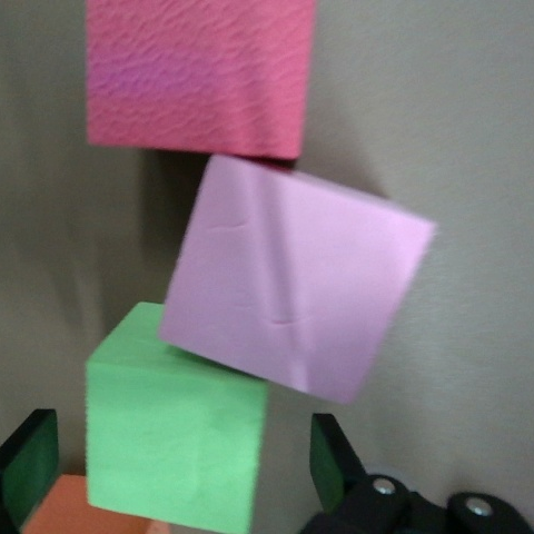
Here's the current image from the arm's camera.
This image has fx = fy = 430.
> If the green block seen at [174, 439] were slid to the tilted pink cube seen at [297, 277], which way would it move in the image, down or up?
Up.
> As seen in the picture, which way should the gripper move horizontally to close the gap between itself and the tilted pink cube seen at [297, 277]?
Right.
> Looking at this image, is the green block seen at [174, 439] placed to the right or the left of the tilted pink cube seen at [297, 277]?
Left.
